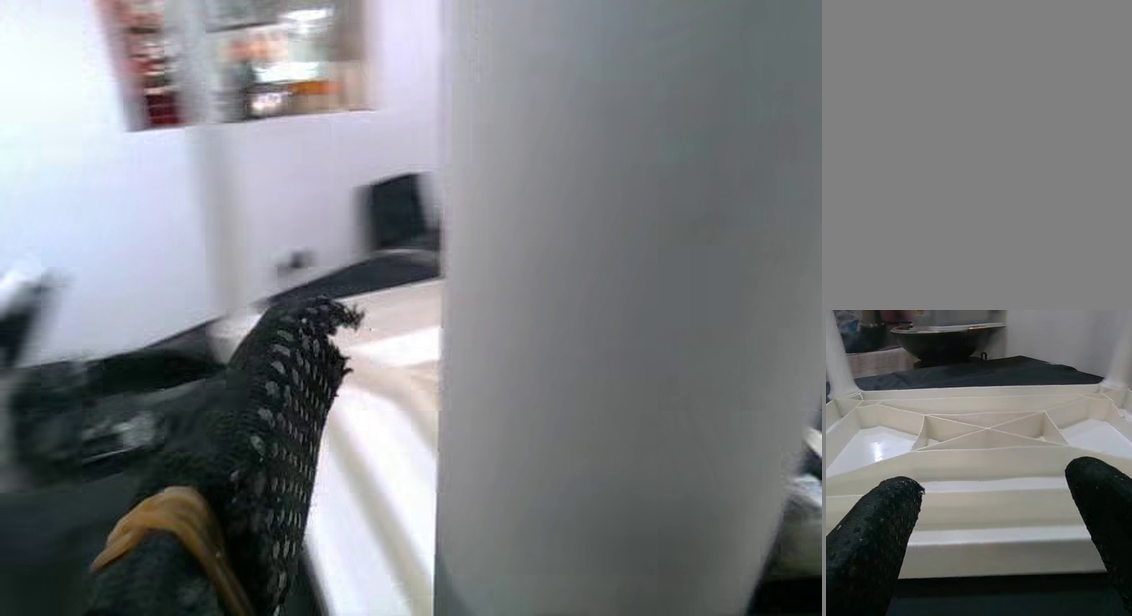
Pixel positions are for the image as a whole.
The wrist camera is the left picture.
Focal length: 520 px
> Range to the point at 507,29? Roughly is fine.
67 millimeters
> The point at 675,230: less than 100 millimeters from camera? (yes/no)
yes
> Along the viewing direction, how far away is the point at 234,418? Roughly is fine.
61 millimeters
> Looking at this photo, what's the depth of the point at 534,52? Roughly is fine.
65 millimeters
